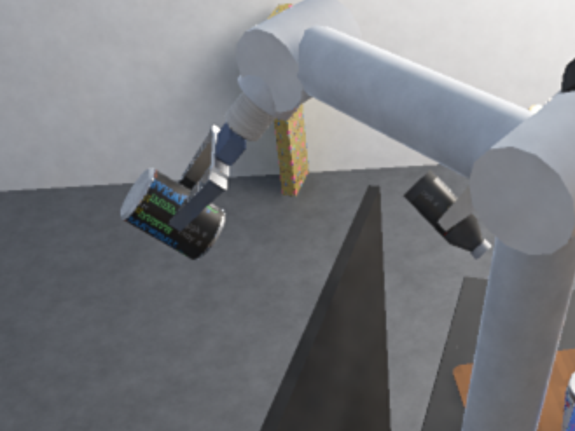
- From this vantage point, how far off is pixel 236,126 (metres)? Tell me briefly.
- Pixel 236,126 appears at a camera distance of 1.22 m.
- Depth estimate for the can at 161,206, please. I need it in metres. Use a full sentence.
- From the look of it, the can at 161,206 is 1.26 m from the camera.
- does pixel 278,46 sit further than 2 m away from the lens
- No.
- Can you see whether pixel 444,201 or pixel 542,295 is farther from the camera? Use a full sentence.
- Of pixel 444,201 and pixel 542,295, the camera is farther from pixel 444,201.
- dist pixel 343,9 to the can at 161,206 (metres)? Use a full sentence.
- The actual distance between pixel 343,9 and the can at 161,206 is close to 0.32 m.
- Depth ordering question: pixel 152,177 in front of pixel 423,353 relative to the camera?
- Yes.
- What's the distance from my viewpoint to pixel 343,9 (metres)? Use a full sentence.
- From where the picture was taken, pixel 343,9 is about 1.19 m away.
